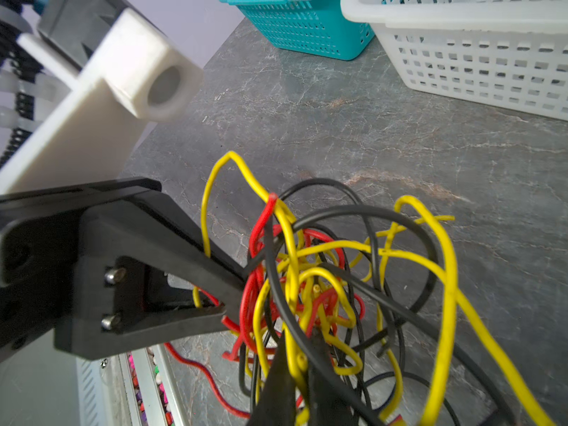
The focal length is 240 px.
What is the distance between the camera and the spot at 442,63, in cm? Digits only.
17.7
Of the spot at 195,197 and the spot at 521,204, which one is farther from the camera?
spot at 195,197
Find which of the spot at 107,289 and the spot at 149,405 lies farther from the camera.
spot at 149,405
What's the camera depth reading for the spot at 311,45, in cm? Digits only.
33.0
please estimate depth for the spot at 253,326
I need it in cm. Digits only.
10.7
